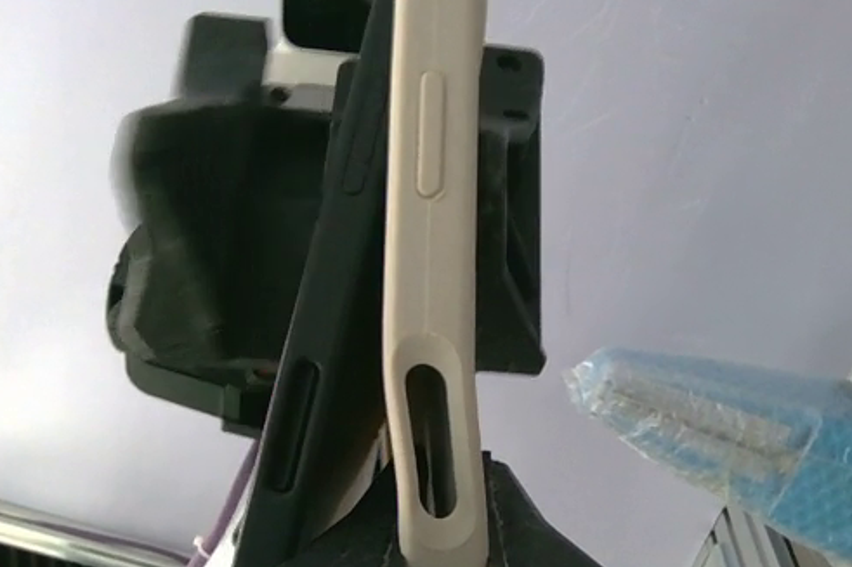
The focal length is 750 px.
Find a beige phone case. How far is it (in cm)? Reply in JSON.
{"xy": [434, 281], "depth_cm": 9.9}
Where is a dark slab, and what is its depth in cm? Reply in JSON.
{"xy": [308, 349], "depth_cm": 13.7}
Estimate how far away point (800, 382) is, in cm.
50.7
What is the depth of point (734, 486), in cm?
49.3
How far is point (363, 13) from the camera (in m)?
0.24
